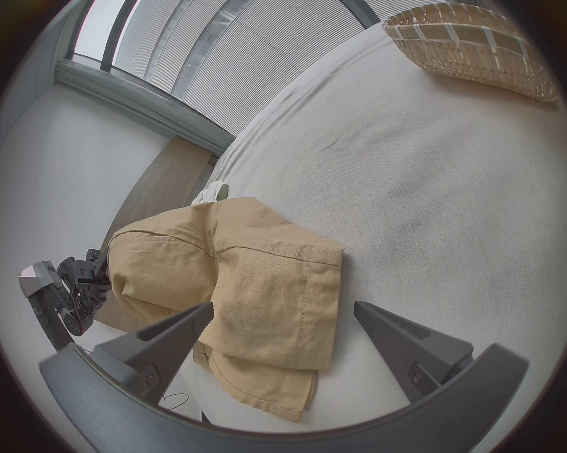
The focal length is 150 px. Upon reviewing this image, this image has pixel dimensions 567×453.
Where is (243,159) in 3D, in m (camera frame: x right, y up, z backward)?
(-0.144, 0.244, -0.514)

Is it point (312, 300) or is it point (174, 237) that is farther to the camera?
point (174, 237)

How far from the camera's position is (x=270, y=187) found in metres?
0.264

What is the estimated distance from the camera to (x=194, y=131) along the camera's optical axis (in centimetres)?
103.3

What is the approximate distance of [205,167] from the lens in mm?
1262

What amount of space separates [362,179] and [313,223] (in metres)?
0.065

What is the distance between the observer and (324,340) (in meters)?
0.084

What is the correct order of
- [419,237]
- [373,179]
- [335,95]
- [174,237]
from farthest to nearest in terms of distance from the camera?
[335,95] → [174,237] → [373,179] → [419,237]

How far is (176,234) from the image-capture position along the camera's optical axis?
0.179m

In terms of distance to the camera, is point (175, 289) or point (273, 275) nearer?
point (273, 275)

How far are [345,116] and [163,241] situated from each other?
30.4cm

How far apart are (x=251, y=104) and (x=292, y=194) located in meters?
1.220

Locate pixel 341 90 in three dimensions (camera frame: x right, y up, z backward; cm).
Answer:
(11.1, 26.1, -22.0)

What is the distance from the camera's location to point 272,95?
0.912 metres

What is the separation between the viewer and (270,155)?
12.97 inches

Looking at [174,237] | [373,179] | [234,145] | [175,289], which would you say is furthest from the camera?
[234,145]

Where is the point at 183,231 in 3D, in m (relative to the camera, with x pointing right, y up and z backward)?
(-0.136, -0.005, -0.185)

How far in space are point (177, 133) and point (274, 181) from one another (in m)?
1.392

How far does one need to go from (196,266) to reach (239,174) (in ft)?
1.201

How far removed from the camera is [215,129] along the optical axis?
1.084 meters

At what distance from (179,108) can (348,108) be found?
4.496ft

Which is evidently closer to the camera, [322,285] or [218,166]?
[322,285]

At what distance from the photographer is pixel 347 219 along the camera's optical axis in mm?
127
